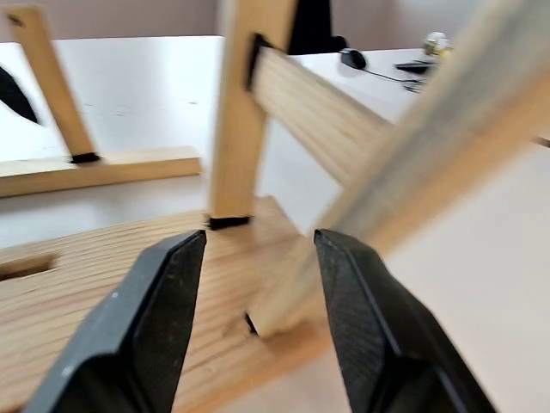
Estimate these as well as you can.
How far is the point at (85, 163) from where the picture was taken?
I'd estimate 251 millimeters.
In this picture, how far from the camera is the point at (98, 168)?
It's roughly 247 millimeters from the lens.
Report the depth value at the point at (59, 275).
It's 166 millimeters away.
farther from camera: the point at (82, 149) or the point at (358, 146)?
The point at (82, 149) is deeper.
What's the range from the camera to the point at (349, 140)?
I'd estimate 110 millimeters.
